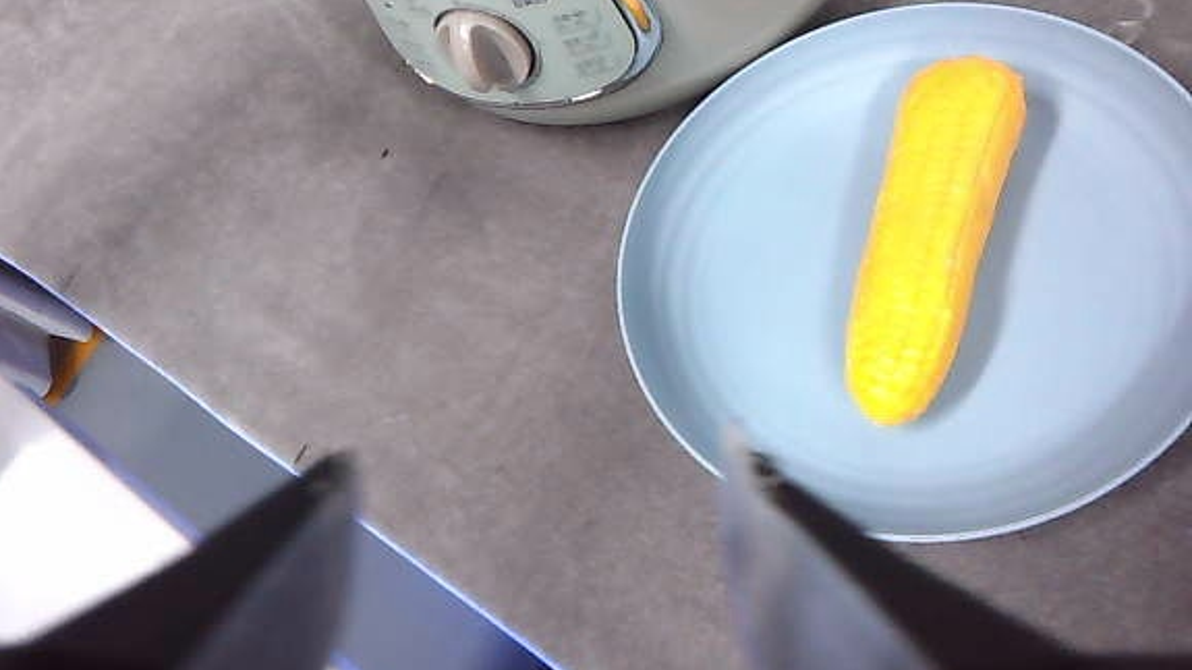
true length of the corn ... 13.0 cm
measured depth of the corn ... 31.3 cm
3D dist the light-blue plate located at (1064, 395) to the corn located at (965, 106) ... 9.8 cm
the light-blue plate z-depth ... 29.5 cm
